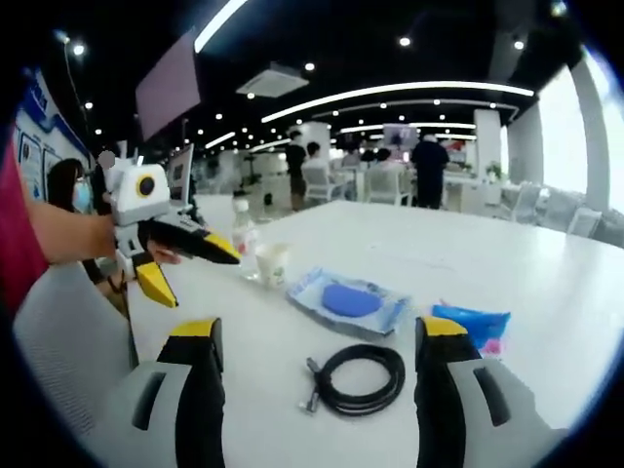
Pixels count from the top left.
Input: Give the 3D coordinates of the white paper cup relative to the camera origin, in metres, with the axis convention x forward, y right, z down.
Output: 0.390, -0.088, 0.098
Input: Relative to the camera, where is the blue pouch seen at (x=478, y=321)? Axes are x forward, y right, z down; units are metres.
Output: 0.203, 0.227, 0.128
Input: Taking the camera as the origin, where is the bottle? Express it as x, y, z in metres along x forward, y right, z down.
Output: 0.418, -0.152, 0.007
